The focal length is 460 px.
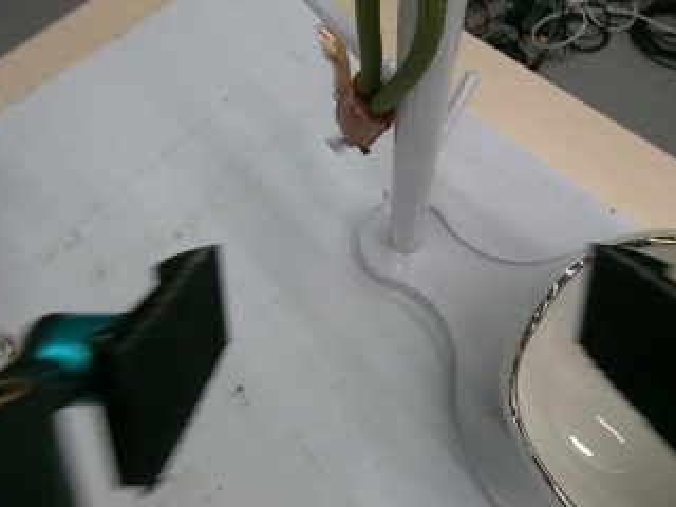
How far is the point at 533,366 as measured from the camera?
21.3cm

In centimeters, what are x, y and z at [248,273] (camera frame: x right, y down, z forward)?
(-5.8, 1.3, 30.1)

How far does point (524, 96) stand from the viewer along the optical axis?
354 millimetres

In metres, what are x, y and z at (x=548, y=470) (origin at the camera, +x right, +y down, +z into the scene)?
(0.089, 0.091, 0.189)

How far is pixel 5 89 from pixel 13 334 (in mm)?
240

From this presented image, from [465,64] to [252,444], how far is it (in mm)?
323

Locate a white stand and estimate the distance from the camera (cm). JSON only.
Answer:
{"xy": [417, 180], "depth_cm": 21.6}

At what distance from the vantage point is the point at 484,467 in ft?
0.76

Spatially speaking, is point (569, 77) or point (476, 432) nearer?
point (476, 432)

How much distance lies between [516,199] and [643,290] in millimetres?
235

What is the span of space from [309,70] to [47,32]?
0.884ft

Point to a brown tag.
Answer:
(362,123)

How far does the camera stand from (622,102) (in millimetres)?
1106

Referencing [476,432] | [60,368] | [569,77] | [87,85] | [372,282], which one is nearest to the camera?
[60,368]

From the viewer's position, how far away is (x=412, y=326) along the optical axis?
27.7cm

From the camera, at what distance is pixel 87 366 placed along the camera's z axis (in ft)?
0.22

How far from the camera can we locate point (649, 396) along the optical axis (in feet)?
0.27

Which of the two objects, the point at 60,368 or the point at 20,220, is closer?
the point at 60,368

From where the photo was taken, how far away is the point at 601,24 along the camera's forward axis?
1194mm
